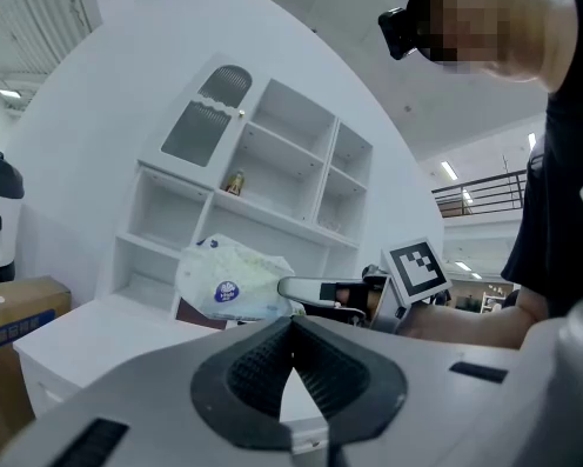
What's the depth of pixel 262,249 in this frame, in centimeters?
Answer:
~89.6 cm
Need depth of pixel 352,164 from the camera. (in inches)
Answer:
~40.8 in
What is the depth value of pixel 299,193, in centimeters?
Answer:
~92.5 cm
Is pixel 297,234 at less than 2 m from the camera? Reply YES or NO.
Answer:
YES
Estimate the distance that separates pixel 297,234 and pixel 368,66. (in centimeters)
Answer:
~453.4 cm
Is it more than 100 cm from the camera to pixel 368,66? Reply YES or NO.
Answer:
YES
